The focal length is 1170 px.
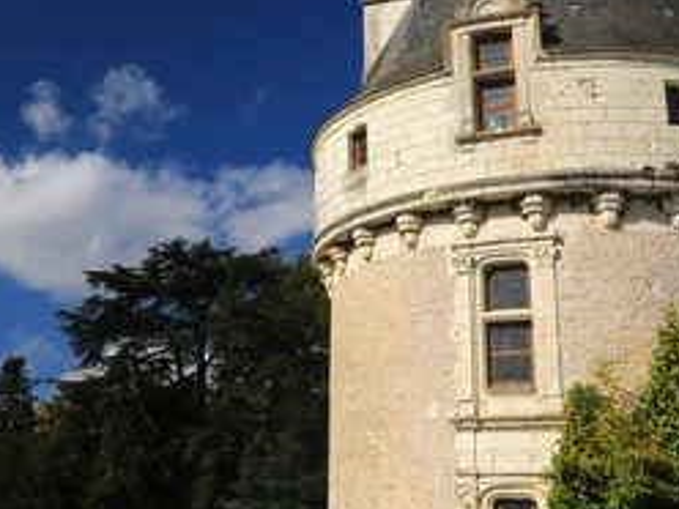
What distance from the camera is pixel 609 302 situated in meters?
13.3

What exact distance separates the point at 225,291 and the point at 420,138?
27.8 metres

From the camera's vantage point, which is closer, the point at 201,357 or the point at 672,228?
the point at 672,228

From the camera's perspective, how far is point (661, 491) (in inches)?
478

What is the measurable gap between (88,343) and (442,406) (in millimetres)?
31235

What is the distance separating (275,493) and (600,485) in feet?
76.9

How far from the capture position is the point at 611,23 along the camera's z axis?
47.5 ft

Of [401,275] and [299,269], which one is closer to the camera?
[401,275]

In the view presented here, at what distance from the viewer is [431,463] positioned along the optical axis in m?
13.5

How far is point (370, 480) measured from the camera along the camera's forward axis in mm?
14106

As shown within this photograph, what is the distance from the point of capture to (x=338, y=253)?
15.2 m

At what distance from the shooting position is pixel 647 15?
1474cm

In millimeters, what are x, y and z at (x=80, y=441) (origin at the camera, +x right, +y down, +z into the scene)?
(-9571, 6973, 43125)

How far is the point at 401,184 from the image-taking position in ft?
46.8

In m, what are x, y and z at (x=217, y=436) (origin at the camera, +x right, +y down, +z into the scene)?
(-4.09, 6.06, 39.44)

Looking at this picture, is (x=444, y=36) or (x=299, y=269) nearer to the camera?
(x=444, y=36)

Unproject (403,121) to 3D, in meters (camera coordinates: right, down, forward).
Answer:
(0.77, -1.62, 14.47)

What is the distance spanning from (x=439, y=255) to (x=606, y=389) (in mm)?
2325

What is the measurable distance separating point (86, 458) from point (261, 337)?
30.9ft

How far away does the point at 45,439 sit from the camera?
4545cm

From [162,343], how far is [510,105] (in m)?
31.1
